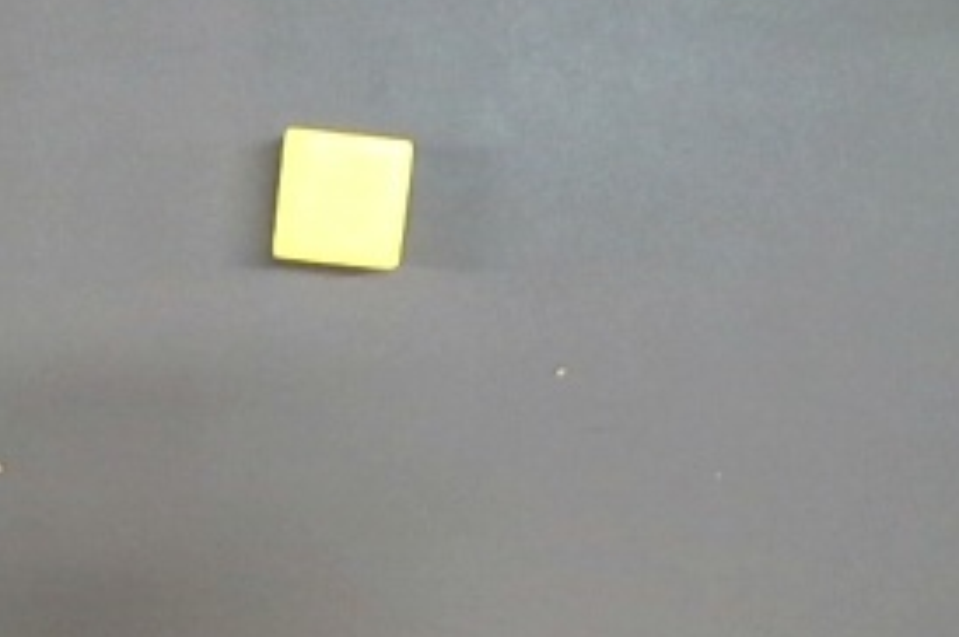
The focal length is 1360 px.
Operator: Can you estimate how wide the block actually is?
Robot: Maybe 5.2 cm.
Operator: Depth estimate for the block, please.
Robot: Looks like 52.0 cm.
